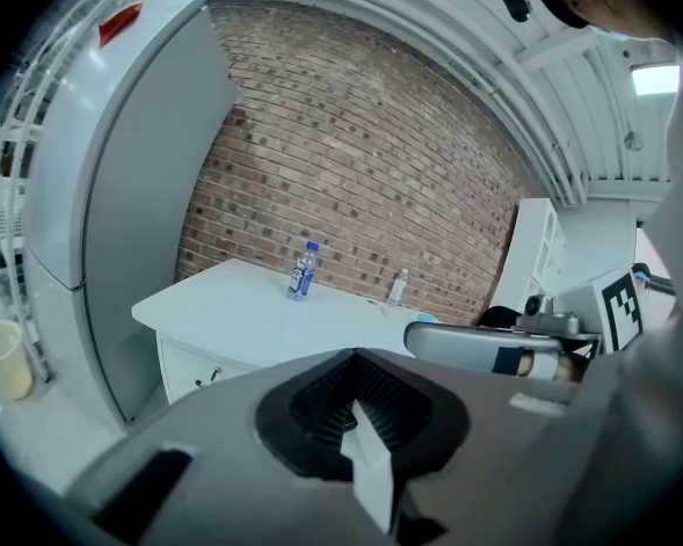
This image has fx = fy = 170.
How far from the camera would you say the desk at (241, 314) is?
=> From where the picture was taken, the desk at (241, 314) is about 400 mm away.
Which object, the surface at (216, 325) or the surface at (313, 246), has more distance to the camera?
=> Seen from the camera, of the surface at (216, 325) and the surface at (313, 246) the further one is the surface at (313, 246).
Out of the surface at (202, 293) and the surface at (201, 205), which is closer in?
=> For the surface at (202, 293) versus the surface at (201, 205), closer to the camera is the surface at (202, 293).
